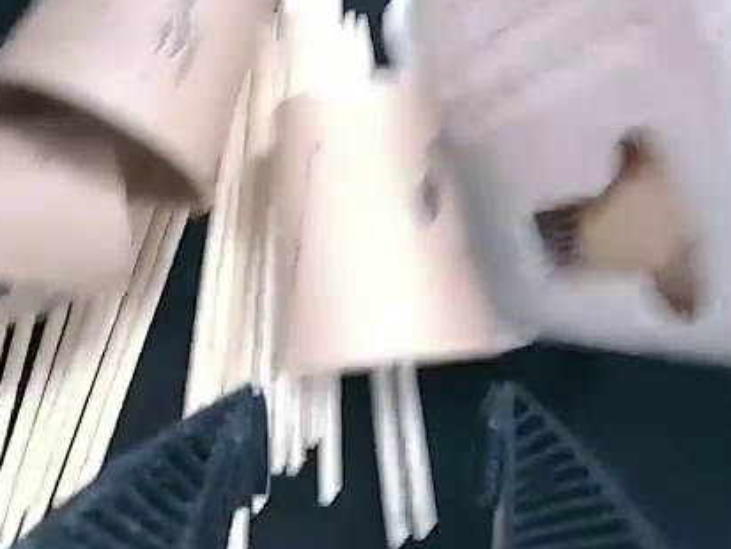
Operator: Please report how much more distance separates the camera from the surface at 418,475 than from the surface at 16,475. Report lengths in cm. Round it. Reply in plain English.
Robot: 4 centimetres farther.
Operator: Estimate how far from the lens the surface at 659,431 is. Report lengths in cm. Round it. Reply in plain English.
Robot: Looks like 32 centimetres.
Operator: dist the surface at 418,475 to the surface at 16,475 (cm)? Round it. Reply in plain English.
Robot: I'd say 14 centimetres.
